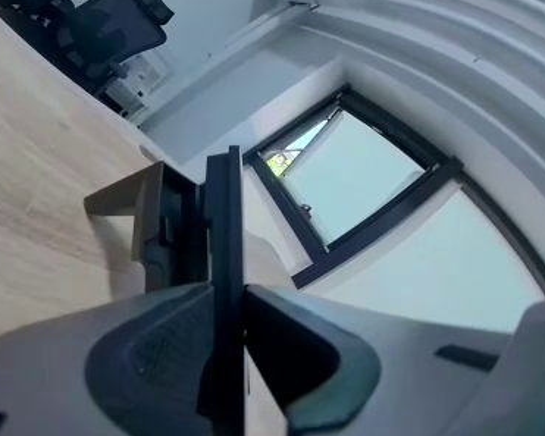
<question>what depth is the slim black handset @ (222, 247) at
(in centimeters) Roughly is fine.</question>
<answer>11 centimeters</answer>
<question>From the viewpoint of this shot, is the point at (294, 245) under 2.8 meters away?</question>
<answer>yes</answer>
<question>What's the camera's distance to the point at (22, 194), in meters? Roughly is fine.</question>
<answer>0.09 meters</answer>
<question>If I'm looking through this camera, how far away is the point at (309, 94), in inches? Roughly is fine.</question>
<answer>53 inches</answer>
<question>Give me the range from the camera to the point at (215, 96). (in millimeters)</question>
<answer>1517 millimeters</answer>
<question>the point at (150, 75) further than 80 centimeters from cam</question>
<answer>yes</answer>
